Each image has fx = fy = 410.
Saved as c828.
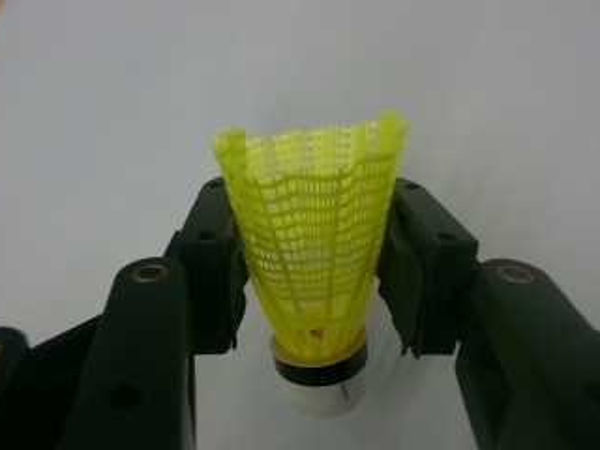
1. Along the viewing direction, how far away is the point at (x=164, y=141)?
7.6 inches.
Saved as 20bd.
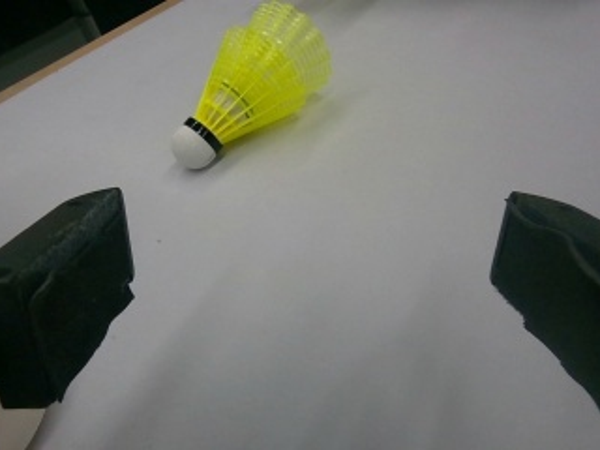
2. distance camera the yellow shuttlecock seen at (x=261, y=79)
9.4 inches.
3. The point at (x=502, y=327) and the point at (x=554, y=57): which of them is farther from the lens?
The point at (x=554, y=57).
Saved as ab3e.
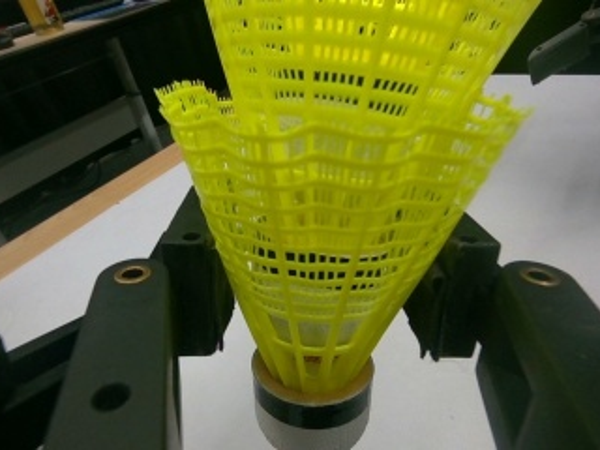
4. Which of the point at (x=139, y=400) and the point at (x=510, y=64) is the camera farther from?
The point at (x=510, y=64).
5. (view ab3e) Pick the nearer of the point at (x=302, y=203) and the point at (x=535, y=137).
The point at (x=302, y=203).
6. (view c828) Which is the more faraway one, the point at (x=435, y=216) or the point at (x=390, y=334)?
The point at (x=390, y=334).
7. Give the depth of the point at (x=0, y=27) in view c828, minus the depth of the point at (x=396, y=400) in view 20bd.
4.6 inches.
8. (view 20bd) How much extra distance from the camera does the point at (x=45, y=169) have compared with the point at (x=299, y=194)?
2.4 inches.
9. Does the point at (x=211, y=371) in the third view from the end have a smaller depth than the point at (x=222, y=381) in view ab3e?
Yes.
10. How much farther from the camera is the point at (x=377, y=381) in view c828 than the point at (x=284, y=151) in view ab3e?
3.2 inches.
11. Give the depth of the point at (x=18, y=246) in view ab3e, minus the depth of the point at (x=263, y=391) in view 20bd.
10.5 inches.
